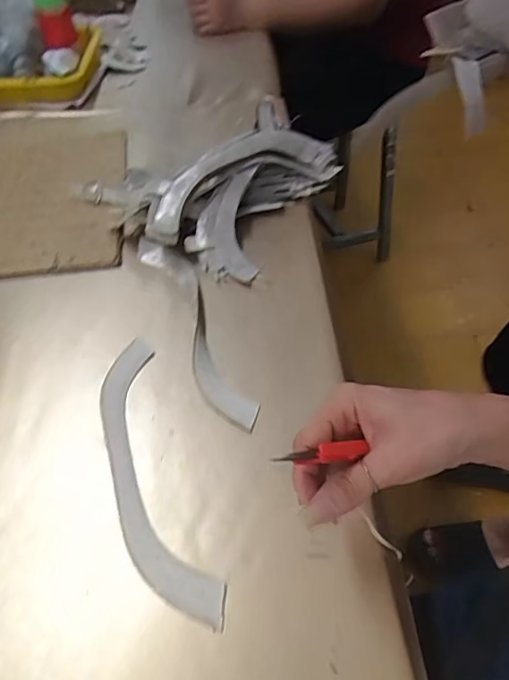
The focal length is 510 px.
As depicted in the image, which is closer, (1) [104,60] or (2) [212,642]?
(2) [212,642]

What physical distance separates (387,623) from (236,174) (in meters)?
0.47

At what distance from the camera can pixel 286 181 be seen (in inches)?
24.78

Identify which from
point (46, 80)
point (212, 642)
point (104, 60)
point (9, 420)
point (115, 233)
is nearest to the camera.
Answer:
point (212, 642)

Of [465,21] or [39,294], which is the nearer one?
[465,21]

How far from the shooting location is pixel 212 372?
0.47m

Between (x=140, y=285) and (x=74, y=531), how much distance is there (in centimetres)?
27.4

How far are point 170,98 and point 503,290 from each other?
1.15m

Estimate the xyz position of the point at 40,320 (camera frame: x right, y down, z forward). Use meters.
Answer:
(-0.221, -0.020, 0.523)

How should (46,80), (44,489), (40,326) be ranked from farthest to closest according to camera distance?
(46,80) → (40,326) → (44,489)

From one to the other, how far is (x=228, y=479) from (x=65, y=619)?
0.15m

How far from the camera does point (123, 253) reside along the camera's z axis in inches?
23.00

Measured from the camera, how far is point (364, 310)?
1.57m

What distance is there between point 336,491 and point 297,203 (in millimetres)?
423

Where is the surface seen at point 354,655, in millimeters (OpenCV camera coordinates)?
(64, 203, 326)

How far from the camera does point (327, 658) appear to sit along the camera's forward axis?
1.065 ft

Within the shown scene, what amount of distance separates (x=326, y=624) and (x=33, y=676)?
192 mm

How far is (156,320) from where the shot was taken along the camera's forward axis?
1.699 ft

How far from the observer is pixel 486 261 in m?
1.54

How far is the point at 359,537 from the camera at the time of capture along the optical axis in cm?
37.2

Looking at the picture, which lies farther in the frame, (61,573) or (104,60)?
(104,60)

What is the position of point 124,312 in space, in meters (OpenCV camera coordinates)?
(-0.135, -0.028, 0.527)

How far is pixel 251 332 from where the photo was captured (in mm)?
526
